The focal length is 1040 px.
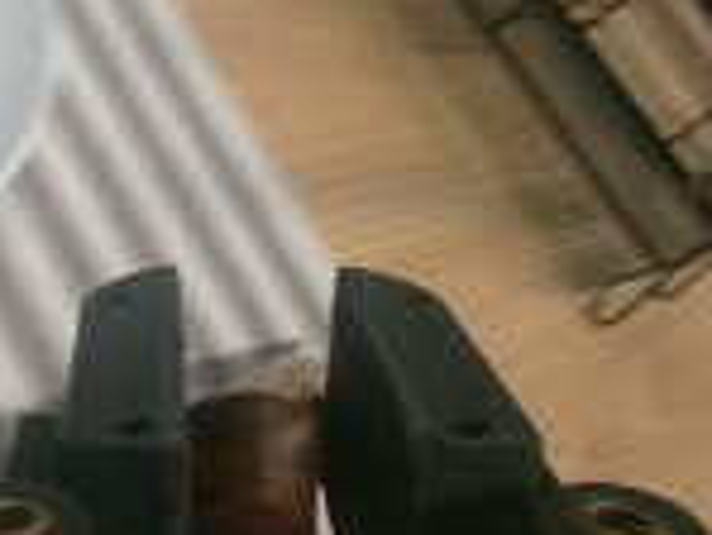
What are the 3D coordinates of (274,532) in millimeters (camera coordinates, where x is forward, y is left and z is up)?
(93, 7, -24)

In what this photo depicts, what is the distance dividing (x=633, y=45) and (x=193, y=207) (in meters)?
0.385

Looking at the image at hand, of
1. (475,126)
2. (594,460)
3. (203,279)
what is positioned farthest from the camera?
(475,126)

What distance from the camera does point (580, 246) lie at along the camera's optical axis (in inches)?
16.66

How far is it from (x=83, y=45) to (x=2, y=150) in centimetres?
7.6

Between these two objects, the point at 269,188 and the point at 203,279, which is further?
the point at 269,188

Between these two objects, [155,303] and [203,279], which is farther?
[203,279]

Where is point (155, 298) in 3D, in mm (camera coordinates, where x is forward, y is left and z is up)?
(101, 20, -3)

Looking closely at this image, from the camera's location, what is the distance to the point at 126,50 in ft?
0.966

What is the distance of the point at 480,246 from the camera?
1.218ft

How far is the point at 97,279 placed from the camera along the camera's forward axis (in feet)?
0.785

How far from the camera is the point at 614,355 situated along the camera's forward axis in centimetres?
39.2

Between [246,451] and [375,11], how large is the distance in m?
0.340

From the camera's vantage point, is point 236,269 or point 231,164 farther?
point 231,164

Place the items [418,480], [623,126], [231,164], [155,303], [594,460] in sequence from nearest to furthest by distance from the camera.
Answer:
[418,480] < [155,303] < [231,164] < [594,460] < [623,126]

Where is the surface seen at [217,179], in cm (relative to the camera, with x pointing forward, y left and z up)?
(29.2, 4.0, 2.5)

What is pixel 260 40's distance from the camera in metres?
0.347

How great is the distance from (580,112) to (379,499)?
0.417m

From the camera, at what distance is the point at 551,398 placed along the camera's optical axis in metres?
0.349

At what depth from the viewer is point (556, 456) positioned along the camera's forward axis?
33.2 cm

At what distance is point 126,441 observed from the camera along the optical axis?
0.242ft

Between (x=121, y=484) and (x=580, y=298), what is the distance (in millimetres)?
340

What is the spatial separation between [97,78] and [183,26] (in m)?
0.051
